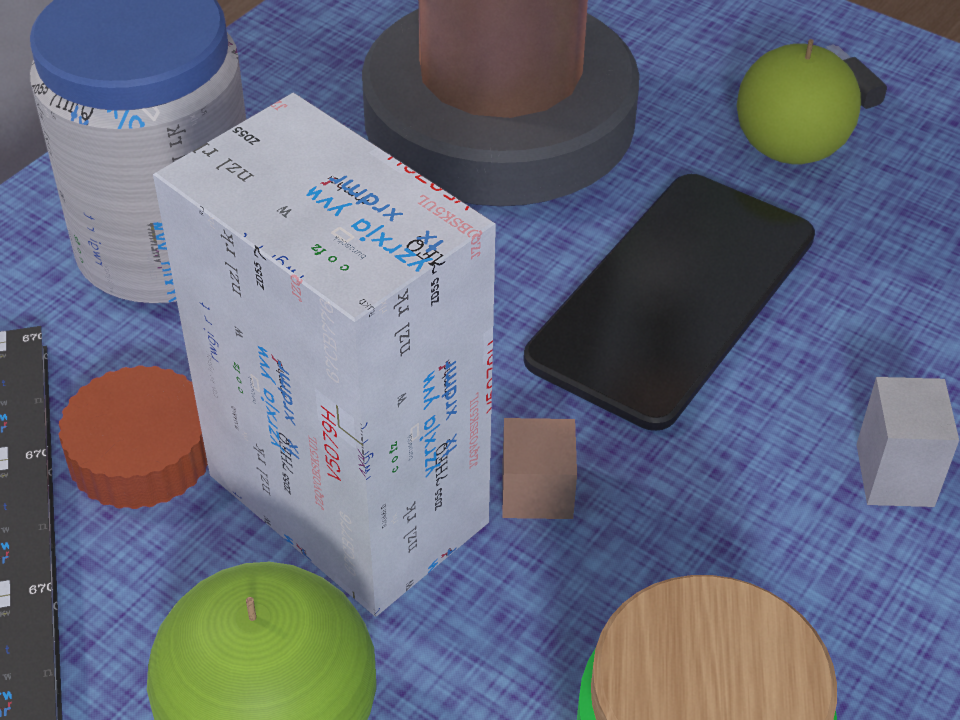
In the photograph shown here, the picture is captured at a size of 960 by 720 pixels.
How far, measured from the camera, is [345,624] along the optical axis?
0.521 metres

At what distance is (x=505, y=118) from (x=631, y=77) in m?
0.072

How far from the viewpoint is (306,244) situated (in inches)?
19.58

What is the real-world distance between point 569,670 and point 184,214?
0.725 ft

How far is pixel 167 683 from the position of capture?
50.8cm

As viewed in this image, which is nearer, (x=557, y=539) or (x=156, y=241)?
(x=557, y=539)

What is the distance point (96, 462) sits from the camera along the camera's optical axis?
2.033ft

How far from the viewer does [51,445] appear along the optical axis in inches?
25.66

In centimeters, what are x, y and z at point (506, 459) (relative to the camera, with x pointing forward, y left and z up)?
(61.2, -1.1, -3.9)

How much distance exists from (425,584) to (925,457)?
0.670 feet

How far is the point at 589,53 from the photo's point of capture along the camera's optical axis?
786 mm

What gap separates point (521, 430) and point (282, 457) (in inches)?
4.03

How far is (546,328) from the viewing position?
2.264ft

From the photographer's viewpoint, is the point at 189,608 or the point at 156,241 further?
the point at 156,241

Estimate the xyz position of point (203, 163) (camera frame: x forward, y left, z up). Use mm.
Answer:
(524, 94, 67)

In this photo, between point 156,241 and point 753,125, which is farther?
point 753,125

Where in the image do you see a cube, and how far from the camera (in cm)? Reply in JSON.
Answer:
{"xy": [539, 468], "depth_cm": 60.9}

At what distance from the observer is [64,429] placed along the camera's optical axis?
2.071 feet

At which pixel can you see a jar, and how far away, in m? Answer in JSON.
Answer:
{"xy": [128, 122], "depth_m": 0.628}
